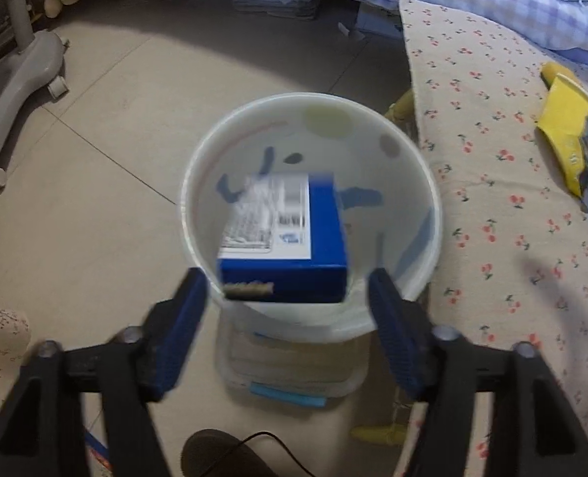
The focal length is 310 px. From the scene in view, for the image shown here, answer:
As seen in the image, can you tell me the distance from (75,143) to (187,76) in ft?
1.050

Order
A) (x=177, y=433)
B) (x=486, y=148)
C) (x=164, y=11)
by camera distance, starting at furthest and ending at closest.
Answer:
(x=164, y=11) > (x=177, y=433) > (x=486, y=148)

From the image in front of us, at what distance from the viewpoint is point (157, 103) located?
1.968 ft

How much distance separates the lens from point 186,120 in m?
0.585

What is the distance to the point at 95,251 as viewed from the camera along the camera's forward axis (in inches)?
18.84

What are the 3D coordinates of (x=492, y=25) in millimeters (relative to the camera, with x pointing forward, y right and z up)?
(293, 298, 298)

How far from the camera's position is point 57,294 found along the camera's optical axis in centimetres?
44.3

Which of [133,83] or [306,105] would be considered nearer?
[306,105]

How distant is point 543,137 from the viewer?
21.8 cm

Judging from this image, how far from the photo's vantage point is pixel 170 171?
0.542 metres

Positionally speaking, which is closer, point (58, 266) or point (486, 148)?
point (486, 148)

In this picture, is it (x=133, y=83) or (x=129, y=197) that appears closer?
(x=129, y=197)

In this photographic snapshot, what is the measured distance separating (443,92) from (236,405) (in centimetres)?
48.9

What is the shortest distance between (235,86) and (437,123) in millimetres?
536

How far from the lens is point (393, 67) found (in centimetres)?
68.2

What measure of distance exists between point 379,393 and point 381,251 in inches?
11.08

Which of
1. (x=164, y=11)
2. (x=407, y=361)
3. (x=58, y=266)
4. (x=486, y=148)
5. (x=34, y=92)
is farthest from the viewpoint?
(x=164, y=11)

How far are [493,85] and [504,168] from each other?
0.114m

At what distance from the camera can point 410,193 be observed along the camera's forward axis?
0.228 metres

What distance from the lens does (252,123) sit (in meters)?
0.226

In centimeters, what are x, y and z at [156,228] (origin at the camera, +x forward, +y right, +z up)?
(50.2, -24.3, 1.4)

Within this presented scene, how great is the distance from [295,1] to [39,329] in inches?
40.75

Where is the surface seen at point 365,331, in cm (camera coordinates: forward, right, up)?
(17.4, 4.3, -5.7)
